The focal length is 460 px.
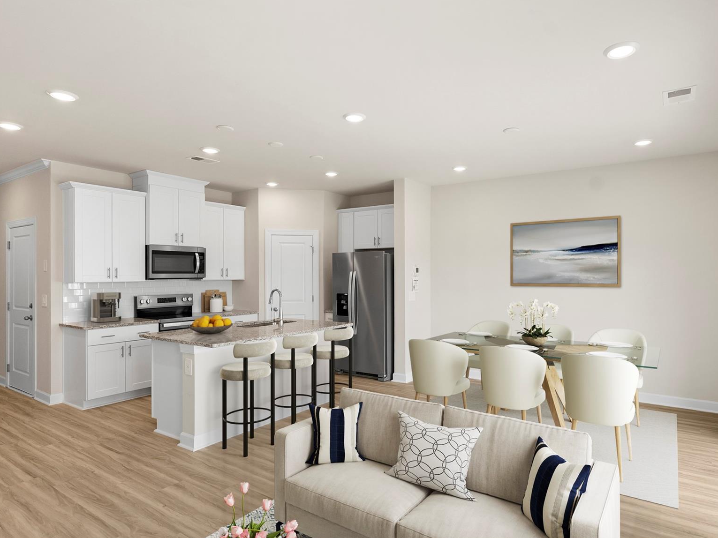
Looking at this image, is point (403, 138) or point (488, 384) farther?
point (403, 138)

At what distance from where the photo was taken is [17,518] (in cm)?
281

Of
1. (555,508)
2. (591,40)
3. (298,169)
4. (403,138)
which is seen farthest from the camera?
(298,169)

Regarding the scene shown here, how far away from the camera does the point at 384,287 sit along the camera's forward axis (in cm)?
604

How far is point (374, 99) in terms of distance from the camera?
328 cm

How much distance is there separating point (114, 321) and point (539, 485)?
198 inches

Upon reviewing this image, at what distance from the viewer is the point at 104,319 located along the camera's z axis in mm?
5422

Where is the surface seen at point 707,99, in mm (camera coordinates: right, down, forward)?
(2458, -1197, 3147)

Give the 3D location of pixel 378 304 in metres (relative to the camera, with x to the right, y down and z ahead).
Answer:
(0.27, 0.47, 6.08)

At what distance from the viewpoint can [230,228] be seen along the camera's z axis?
6769mm

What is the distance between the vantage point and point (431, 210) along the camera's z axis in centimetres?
641

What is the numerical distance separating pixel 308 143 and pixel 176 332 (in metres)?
2.14

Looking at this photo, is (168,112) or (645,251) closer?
(168,112)

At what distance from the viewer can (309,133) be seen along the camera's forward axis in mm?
4103

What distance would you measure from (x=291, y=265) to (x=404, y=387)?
2407 mm

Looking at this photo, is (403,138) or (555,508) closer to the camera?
(555,508)

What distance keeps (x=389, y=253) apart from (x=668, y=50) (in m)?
4.03

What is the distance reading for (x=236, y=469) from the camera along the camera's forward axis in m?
3.43

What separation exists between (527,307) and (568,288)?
52 centimetres

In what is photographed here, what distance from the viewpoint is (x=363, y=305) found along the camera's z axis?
20.4 feet

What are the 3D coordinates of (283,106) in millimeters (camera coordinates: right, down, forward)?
(-540, -1176, 3464)

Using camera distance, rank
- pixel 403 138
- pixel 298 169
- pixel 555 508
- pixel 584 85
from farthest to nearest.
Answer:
pixel 298 169 > pixel 403 138 > pixel 584 85 > pixel 555 508

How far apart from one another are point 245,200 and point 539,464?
592 centimetres
